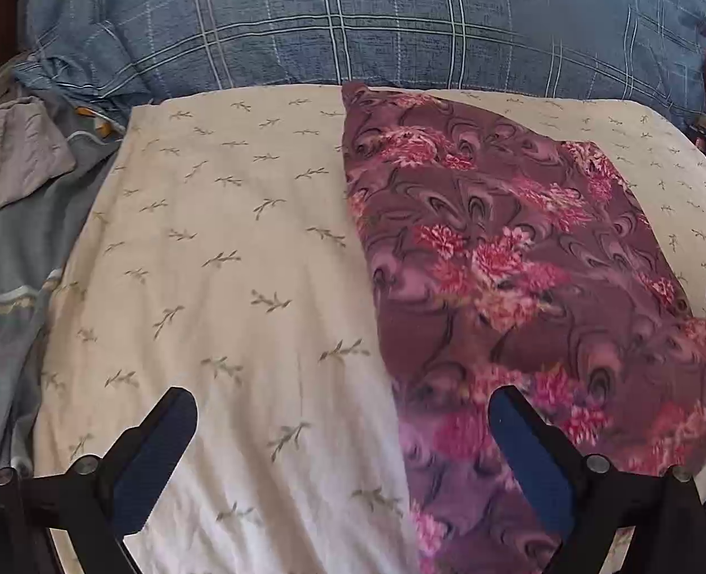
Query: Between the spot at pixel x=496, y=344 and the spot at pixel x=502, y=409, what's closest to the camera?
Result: The spot at pixel x=502, y=409
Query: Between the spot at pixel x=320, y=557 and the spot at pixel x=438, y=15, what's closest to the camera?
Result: The spot at pixel x=320, y=557
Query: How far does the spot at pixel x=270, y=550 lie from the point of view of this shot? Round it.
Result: About 12 centimeters
